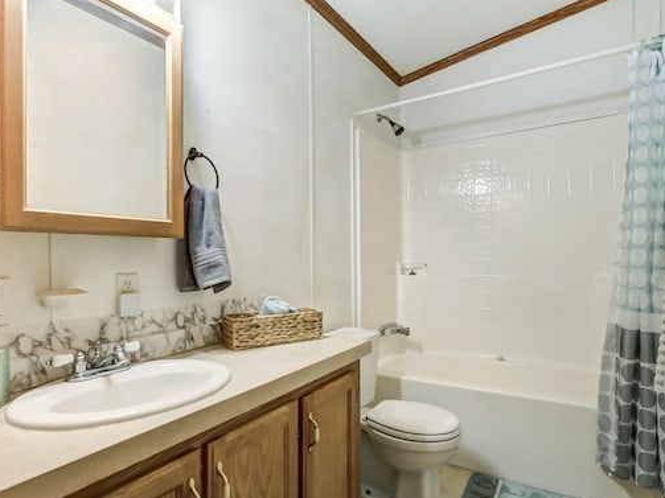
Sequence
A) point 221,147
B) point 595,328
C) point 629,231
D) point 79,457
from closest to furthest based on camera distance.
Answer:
point 79,457 < point 221,147 < point 629,231 < point 595,328

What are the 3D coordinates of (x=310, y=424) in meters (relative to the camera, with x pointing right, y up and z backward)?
(-0.07, -0.54, -1.26)

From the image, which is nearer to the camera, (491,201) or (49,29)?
(49,29)

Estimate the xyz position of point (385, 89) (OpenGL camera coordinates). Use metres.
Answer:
(0.37, 1.15, -2.99)

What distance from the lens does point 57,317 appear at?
1.08 m

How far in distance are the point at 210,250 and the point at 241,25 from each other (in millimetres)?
1008

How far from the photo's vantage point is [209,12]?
1.58m

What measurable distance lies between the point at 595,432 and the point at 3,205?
2541 millimetres

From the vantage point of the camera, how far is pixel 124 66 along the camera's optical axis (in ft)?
4.09

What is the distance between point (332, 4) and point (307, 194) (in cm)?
107

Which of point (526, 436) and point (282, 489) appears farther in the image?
point (526, 436)

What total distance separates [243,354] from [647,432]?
179 centimetres

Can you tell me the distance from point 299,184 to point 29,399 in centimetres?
147

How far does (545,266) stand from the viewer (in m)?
2.70

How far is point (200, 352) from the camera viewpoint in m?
1.43

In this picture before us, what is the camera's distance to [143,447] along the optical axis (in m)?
0.76

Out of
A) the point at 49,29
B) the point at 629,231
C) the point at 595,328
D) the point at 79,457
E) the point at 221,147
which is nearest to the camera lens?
the point at 79,457

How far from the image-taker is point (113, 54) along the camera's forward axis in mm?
1216

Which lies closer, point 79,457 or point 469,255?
point 79,457

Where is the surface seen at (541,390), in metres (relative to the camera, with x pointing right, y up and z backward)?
(1.26, -0.86, -2.56)

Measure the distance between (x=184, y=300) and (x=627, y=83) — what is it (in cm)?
270

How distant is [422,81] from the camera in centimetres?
311

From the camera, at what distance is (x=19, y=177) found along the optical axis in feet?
3.11
